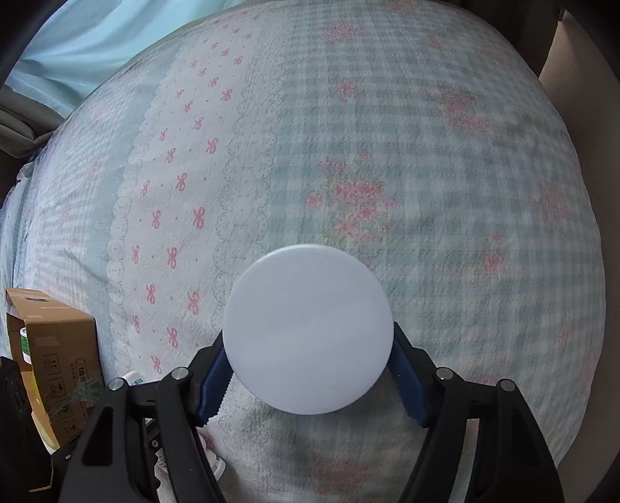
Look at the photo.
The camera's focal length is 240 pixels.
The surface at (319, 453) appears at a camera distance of twelve centimetres.
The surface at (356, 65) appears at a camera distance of fourteen centimetres.
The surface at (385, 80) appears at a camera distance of fourteen centimetres.
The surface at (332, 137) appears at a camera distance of fourteen centimetres.
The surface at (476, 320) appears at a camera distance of eleven centimetres.
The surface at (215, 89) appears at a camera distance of seventeen centimetres.
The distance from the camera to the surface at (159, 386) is six centimetres.
